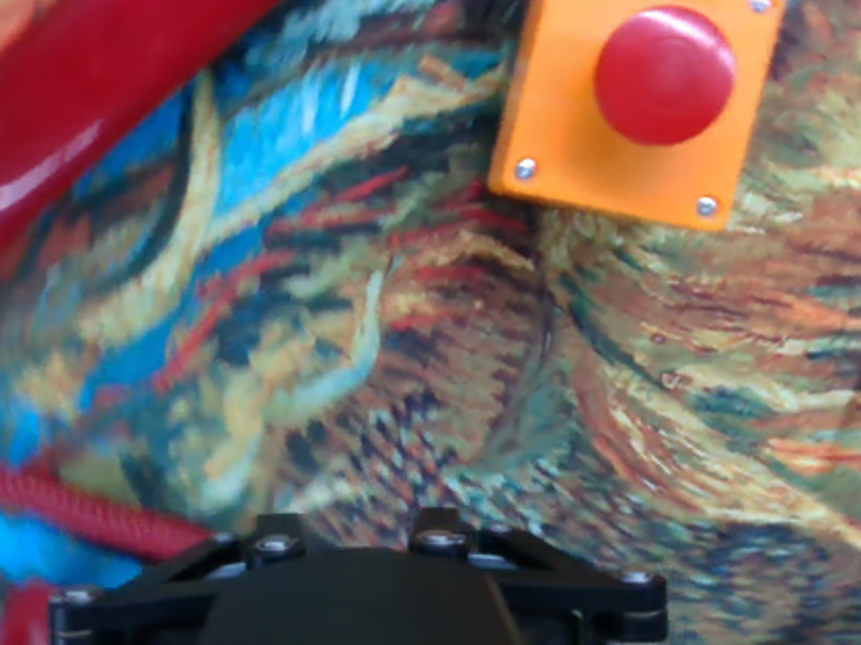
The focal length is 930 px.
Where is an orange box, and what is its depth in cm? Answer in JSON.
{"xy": [568, 163], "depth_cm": 29.0}
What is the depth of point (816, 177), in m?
0.36
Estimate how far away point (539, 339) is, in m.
0.36
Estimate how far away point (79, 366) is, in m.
0.36
